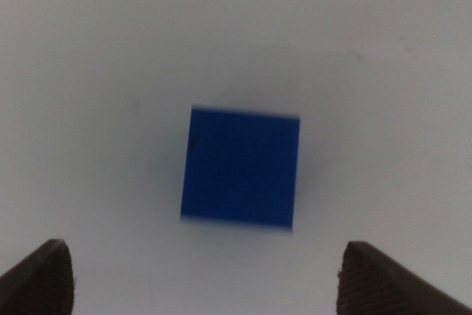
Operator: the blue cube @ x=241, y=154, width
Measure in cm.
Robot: Roughly 4.9 centimeters.
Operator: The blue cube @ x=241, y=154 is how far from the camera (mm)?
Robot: Somewhere near 200 millimeters.
